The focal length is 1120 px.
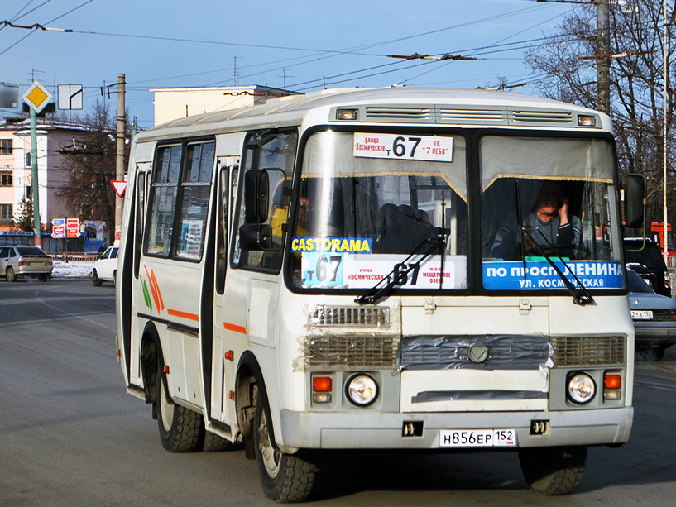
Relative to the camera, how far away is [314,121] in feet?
22.5

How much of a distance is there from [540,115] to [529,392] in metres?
1.76

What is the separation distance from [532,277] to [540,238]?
257mm

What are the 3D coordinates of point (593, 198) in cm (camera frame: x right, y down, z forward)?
(164, -35, 709)

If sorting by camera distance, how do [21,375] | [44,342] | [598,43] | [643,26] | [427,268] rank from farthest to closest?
[643,26] → [598,43] → [44,342] → [21,375] → [427,268]

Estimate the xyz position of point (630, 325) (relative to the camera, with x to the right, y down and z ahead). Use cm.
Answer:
(185, 45, 697)

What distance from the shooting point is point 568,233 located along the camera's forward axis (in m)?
6.99

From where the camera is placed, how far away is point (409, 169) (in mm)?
6838

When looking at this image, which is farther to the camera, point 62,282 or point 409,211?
point 62,282

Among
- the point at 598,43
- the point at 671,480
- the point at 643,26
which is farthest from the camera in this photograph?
the point at 643,26

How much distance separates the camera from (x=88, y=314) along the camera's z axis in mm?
27490

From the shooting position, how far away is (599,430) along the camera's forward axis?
6.85 m

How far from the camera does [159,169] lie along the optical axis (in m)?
9.92

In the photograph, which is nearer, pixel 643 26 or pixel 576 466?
pixel 576 466

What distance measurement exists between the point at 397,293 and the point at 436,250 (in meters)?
0.37

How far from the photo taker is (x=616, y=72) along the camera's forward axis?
1842 inches

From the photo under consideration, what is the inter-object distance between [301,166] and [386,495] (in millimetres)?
2371

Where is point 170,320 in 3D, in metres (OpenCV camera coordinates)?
(-1.36, 0.55, 9.20)

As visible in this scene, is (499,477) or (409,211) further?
(499,477)

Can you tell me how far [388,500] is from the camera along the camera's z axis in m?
7.42

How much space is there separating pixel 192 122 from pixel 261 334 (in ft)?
9.85

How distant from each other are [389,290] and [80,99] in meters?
44.1

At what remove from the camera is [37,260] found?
168ft
